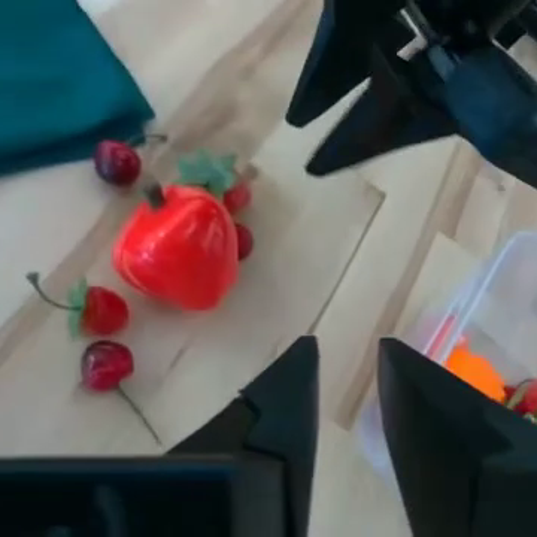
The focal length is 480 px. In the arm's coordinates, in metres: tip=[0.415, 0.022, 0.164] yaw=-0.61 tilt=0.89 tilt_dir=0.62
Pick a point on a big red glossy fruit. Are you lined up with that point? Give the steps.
Big red glossy fruit: pixel (176, 243)
Spot straight below the gripper: (209, 444)
Gap right in the picture ~ -0.033 m
Gap up in the picture ~ 0.077 m
Picture right, in the arm's axes = (cos(yaw), sin(yaw)) = (cos(-0.61), sin(-0.61)) = (0.820, -0.573)
Picture up, in the arm's axes = (-sin(yaw), cos(yaw)) = (0.573, 0.820)
Move = gap right * picture right + gap up * picture up = -0.033 * (0.820, -0.573) + 0.077 * (0.573, 0.820) = (0.017, 0.082) m
Target = tip + move = (0.415, 0.022) + (0.017, 0.082) = (0.432, 0.104) m
Distance to move = sqrt(0.017**2 + 0.082**2) = 0.084 m
Lined up (within 0.02 m)? 0.084 >= 0.02, so no
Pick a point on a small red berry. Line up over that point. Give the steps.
Small red berry: pixel (117, 158)
Spot straight below the gripper: (209, 444)
Gap right in the picture ~ -0.067 m
Gap up in the picture ~ 0.136 m
Picture right, in the arm's axes = (cos(yaw), sin(yaw)) = (cos(-0.61), sin(-0.61)) = (0.820, -0.573)
Picture up, in the arm's axes = (-sin(yaw), cos(yaw)) = (0.573, 0.820)
Move = gap right * picture right + gap up * picture up = -0.067 * (0.820, -0.573) + 0.136 * (0.573, 0.820) = (0.023, 0.150) m
Target = tip + move = (0.415, 0.022) + (0.023, 0.150) = (0.438, 0.172) m
Distance to move = sqrt(0.023**2 + 0.150**2) = 0.152 m
Lined up already (within 0.02 m)? 0.152 >= 0.02, so no
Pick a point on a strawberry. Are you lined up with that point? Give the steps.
Strawberry: pixel (97, 308)
Spot straight below the gripper: (209, 444)
Gap right in the picture ~ -0.061 m
Gap up in the picture ~ 0.056 m
Picture right, in the arm's axes = (cos(yaw), sin(yaw)) = (cos(-0.61), sin(-0.61)) = (0.820, -0.573)
Picture up, in the arm's axes = (-sin(yaw), cos(yaw)) = (0.573, 0.820)
Move = gap right * picture right + gap up * picture up = -0.061 * (0.820, -0.573) + 0.056 * (0.573, 0.820) = (-0.018, 0.081) m
Target = tip + move = (0.415, 0.022) + (-0.018, 0.081) = (0.397, 0.103) m
Distance to move = sqrt((-0.018)**2 + 0.081**2) = 0.083 m
Lined up (within 0.02 m)? 0.083 >= 0.02, so no
